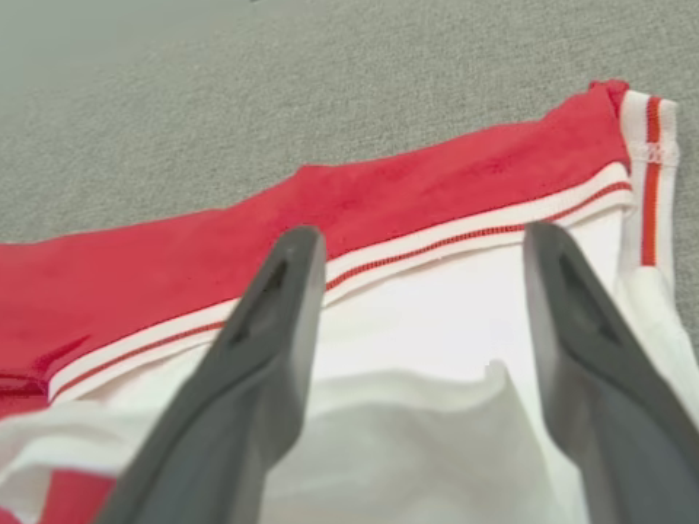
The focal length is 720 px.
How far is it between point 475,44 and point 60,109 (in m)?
0.225

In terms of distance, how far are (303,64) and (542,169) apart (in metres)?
0.150

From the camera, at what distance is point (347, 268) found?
19.5cm

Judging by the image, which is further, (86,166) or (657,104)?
(86,166)

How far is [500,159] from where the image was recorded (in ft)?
0.647

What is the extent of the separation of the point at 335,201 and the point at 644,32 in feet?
0.404

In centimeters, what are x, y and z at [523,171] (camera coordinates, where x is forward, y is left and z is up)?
(19.3, -4.8, 2.5)

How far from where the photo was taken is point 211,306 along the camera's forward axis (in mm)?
209

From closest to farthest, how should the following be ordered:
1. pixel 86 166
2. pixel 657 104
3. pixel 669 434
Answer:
1. pixel 669 434
2. pixel 657 104
3. pixel 86 166

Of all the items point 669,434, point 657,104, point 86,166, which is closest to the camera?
point 669,434

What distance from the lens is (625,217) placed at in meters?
0.176

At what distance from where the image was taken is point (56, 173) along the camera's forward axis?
0.323 meters

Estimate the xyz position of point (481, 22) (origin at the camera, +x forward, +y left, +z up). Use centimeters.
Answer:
(27.7, -5.3, 9.5)

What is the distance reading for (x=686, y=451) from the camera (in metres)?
0.071

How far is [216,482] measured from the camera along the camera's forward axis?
0.075m

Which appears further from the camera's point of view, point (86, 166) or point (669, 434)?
point (86, 166)

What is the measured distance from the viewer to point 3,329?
0.236 metres

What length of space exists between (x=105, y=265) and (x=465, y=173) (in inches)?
4.73

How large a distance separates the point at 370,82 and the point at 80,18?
619 mm

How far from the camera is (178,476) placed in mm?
75

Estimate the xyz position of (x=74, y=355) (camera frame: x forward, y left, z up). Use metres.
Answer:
(0.217, 0.079, -0.027)

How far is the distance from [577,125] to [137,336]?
5.40 inches
